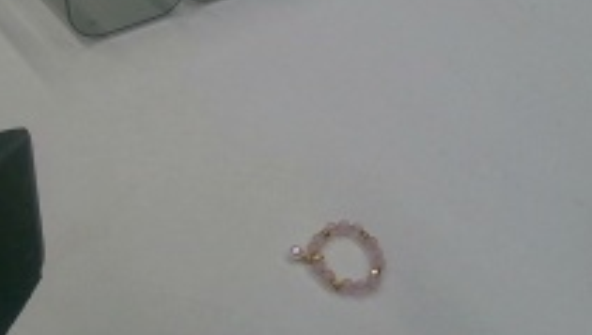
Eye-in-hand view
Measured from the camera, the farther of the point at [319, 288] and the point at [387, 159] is the point at [387, 159].
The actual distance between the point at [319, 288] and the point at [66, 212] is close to 0.090 meters.
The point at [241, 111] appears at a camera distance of 0.257 meters.
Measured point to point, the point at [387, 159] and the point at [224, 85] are 0.077 meters apart.
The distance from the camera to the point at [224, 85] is 0.267 meters.
